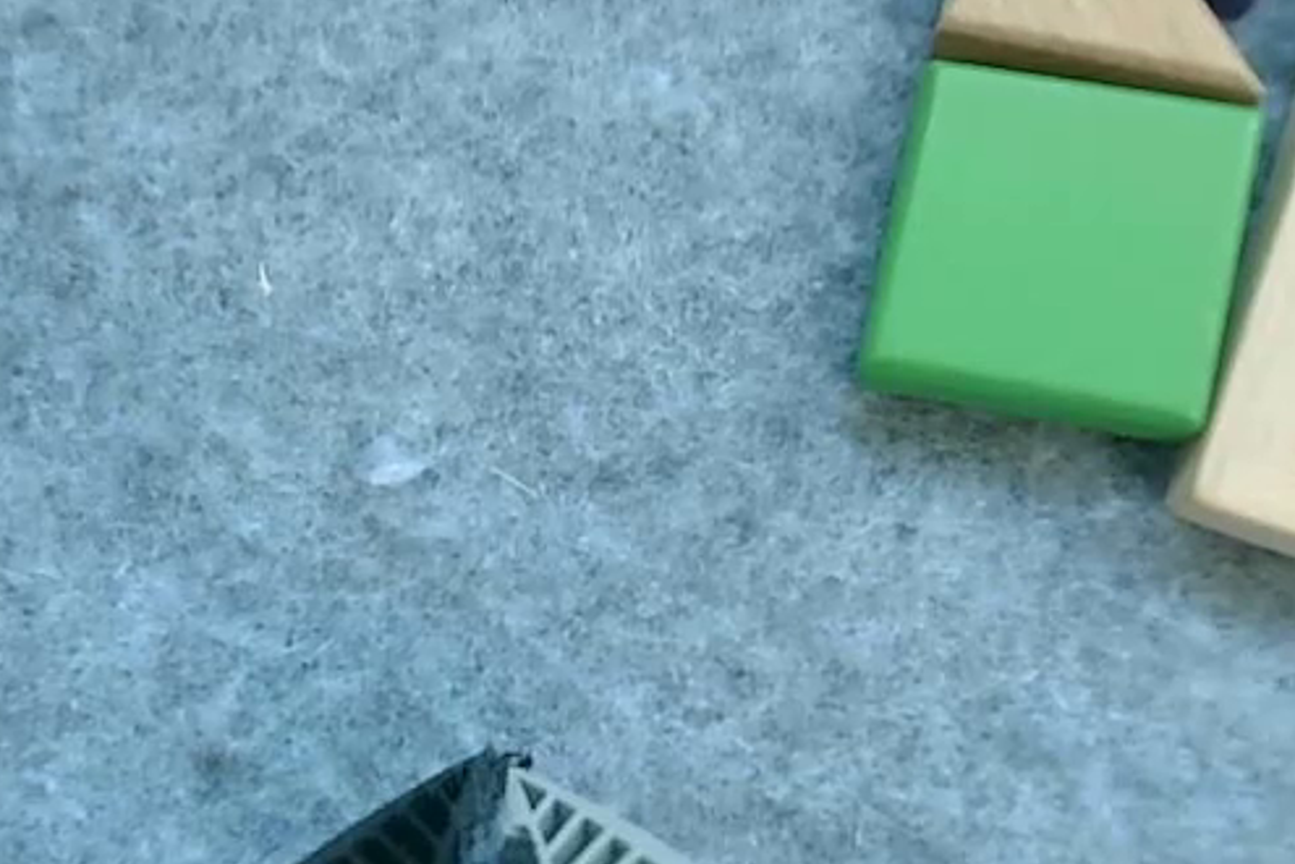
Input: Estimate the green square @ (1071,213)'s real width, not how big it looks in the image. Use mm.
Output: That'd be about 34 millimeters.
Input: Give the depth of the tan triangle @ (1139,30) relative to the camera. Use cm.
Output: Close to 12.3 centimeters.
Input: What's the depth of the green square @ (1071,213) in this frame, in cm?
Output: Approximately 12.2 centimeters.
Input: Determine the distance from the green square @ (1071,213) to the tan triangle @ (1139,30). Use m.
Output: approx 0.021 meters
